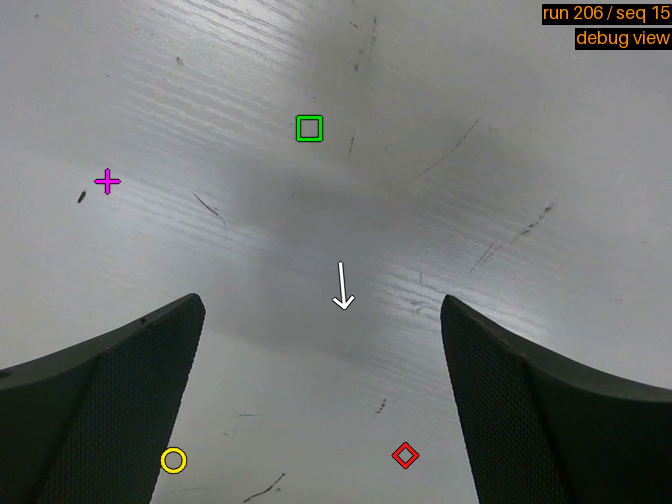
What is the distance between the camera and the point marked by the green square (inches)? 6.5
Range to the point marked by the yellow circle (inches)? 10.0
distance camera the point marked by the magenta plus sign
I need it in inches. 6.9
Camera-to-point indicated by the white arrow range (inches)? 8.0
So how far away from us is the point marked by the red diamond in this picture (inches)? 10.0
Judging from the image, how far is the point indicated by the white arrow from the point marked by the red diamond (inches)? 4.6
